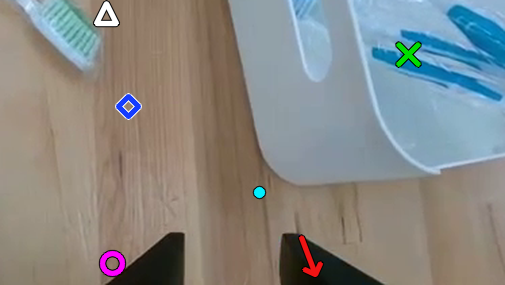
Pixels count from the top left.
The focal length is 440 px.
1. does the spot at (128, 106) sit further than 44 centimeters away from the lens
No
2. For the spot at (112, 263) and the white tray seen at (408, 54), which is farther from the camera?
white tray seen at (408, 54)
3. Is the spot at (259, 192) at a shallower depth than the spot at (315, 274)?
No
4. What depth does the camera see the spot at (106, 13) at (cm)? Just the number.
19.0
